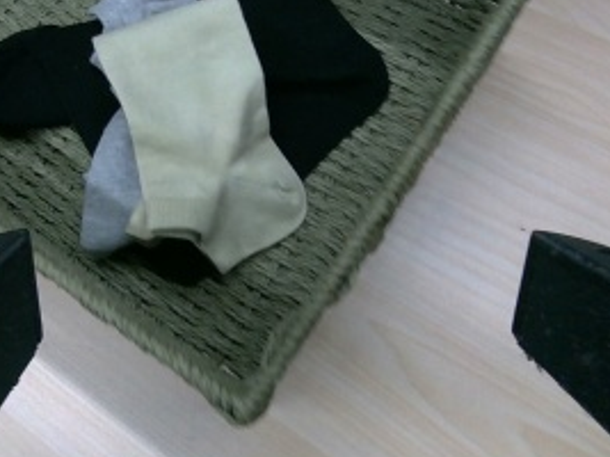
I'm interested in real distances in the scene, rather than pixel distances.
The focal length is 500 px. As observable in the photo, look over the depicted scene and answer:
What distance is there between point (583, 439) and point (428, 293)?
0.314 ft

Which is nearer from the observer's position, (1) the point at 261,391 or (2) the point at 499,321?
(1) the point at 261,391

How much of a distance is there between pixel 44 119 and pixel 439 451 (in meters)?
0.283

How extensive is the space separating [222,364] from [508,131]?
0.681 ft

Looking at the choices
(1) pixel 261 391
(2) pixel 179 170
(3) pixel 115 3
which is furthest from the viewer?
(3) pixel 115 3

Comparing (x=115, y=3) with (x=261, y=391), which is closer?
(x=261, y=391)

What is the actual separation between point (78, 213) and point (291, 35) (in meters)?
0.167

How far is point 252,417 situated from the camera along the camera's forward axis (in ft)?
0.481

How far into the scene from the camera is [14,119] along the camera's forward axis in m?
0.276

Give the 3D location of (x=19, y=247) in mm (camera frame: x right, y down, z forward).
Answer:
(-47, 3, 77)

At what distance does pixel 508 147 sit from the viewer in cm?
30.0

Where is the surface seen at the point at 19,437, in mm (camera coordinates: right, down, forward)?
(-151, 112, 247)

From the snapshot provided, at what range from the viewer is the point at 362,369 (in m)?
0.264

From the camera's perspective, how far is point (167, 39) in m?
0.246

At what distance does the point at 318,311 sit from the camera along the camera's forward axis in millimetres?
156

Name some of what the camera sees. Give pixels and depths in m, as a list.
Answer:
- grey sock [113,186]: 0.258 m
- cream sock [199,135]: 0.248 m

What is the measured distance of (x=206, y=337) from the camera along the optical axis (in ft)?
0.857

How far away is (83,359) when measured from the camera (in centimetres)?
25.8
